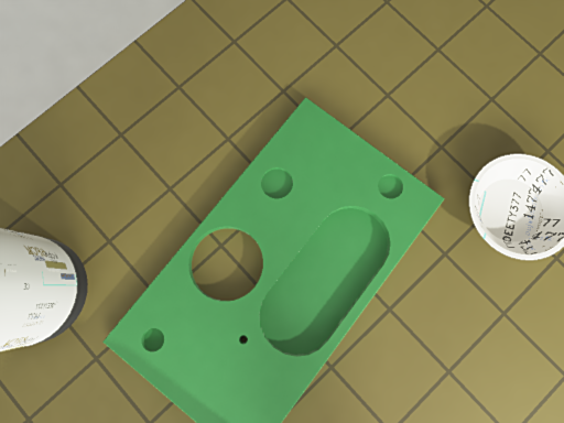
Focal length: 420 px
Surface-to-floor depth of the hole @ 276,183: 3 millimetres
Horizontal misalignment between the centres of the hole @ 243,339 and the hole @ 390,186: 133 millimetres
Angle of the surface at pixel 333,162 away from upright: 90 degrees
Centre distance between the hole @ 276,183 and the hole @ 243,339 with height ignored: 99 millimetres
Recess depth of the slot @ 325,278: 8 millimetres
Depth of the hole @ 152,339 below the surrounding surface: 5 millimetres
